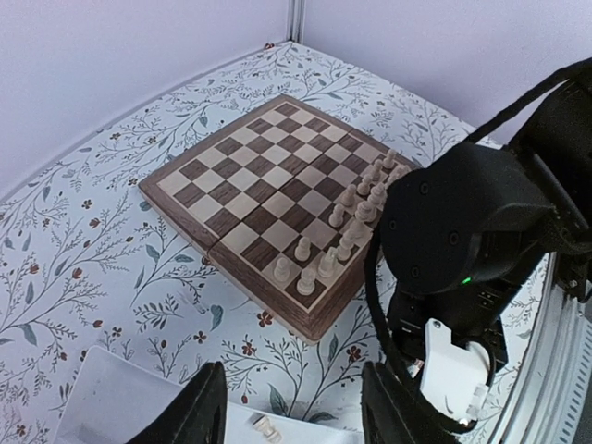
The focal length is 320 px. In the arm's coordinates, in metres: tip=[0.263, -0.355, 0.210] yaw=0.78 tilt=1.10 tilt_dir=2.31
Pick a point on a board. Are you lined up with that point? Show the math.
Board: pixel (250, 176)
Going straight down, the gripper lands at: (276, 408)
Gap right in the image ≈ -0.041 m
Gap up in the image ≈ 0.260 m
Image right, in the arm's axes = (cos(yaw), sin(yaw)) = (cos(0.78), sin(0.78)) = (0.711, 0.703)
Image up, in the arm's axes = (-sin(yaw), cos(yaw)) = (-0.703, 0.711)
Move = gap right × image right + gap up × image up = -0.041 × (0.711, 0.703) + 0.260 × (-0.703, 0.711) = (-0.212, 0.156) m
New position = tip + move = (0.263, -0.355) + (-0.212, 0.156) = (0.051, -0.199) m
Length of the move = √((-0.212)² + 0.156²) = 0.263 m
Lined up (within 0.02 m)? 0.263 ≥ 0.02, so no
